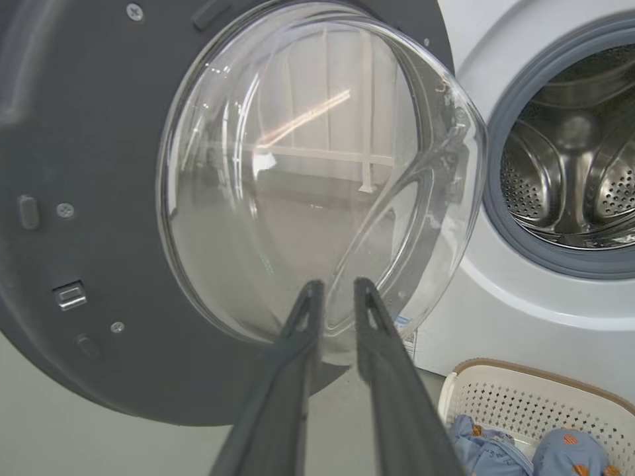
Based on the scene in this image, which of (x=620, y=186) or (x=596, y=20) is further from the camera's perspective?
(x=620, y=186)

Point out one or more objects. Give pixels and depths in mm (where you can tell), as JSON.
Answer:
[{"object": "basket", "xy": [540, 397], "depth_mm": 494}, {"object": "drum", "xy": [606, 145], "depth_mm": 582}, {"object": "clothes", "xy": [560, 455], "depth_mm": 418}, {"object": "door", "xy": [296, 165]}]

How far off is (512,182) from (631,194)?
0.23 metres

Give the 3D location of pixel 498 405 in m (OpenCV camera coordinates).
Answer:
(0.307, 0.287, 0.529)

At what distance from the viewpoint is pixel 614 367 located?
1.469 ft

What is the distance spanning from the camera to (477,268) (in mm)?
503

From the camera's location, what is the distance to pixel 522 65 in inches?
14.29

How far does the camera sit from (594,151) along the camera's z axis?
23.59 inches

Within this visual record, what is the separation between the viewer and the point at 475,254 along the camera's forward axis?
1.627ft

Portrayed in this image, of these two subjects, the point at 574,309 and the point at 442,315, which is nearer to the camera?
the point at 574,309

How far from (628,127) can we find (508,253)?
38.9 cm

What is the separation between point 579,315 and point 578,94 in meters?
0.42

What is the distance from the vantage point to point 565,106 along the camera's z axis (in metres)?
0.60

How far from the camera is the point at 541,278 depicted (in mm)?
465

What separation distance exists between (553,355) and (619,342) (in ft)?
0.30

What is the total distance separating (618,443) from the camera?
16.73 inches

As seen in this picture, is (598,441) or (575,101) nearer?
(598,441)

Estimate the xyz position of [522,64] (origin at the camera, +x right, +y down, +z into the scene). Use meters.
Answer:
(0.245, -0.209, 0.362)
